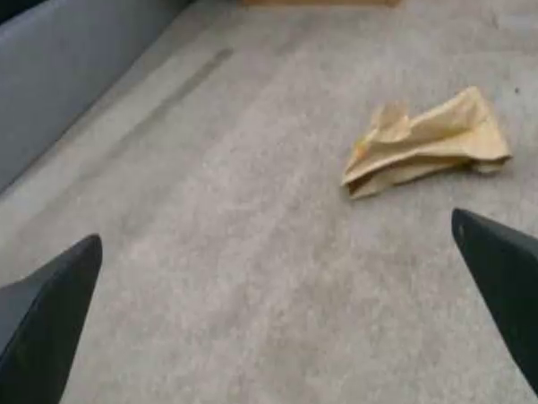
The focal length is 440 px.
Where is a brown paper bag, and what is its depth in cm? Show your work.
Location: (403, 148)
Opposite edges: (352, 156), (499, 126)
Span in the image = √((499 - 352)² + (156 - 126)²) = 150 px
Real span ≈ 16.9 cm
Depth = focal length · real span / span in the image = 440 · 16.9 / 150 = 49.6 cm
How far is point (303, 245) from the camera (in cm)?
50.5
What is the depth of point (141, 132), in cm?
80.1
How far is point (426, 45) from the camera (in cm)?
78.2
